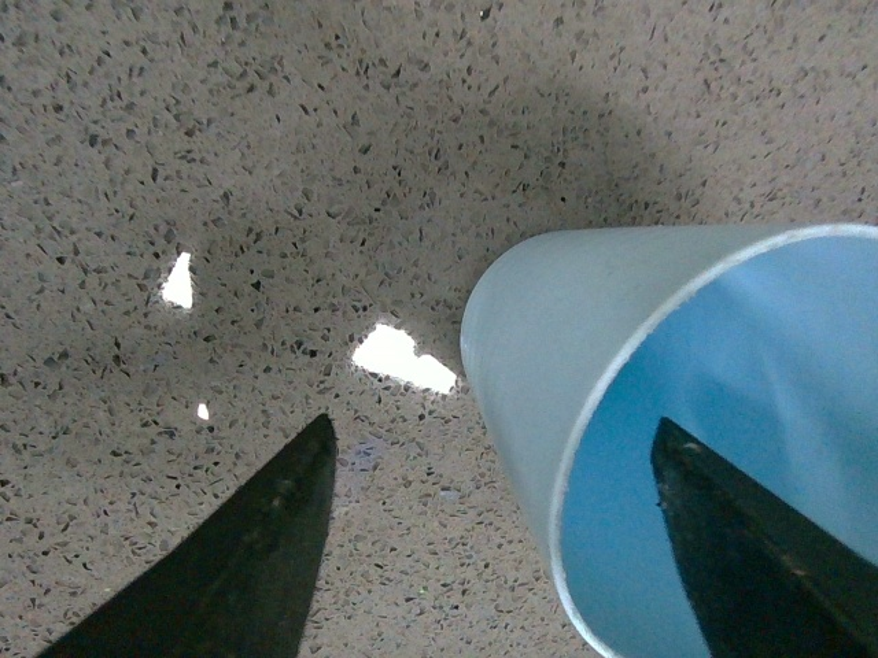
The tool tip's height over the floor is 2 inches.
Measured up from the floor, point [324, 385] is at 0 inches.
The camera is 6 inches above the floor.
